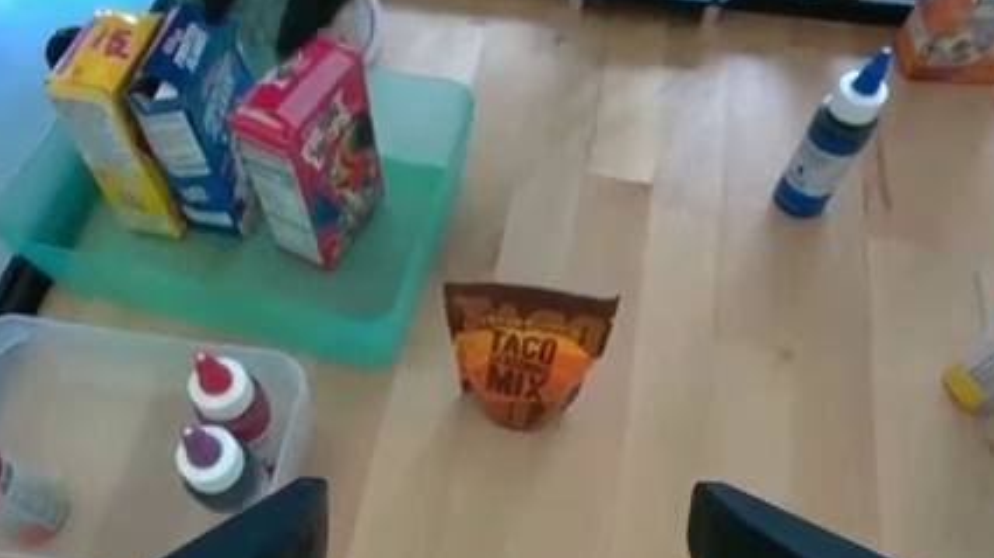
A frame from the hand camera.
Q: For the red box seen at [309, 150], what's the left/right correction for the gripper? Report lengths in millimetres.
A: left 81 mm
Q: Along the tool's pointing axis, how far past the tip is the taco mix pouch seen at [523, 360]? Report lengths in millimetres.
A: 268 mm
Q: How much more must the gripper move forward for its fingers to be level with the red box seen at [309, 150]? Report lengths in millimetres.
A: 332 mm
Q: To grab the taco mix pouch seen at [523, 360], do I steer left or right?
A: right
Q: Find the gripper-frame vertical offset from the pointing axis to the red box seen at [309, 150]. Report lengths in millimetres.
A: up 33 mm
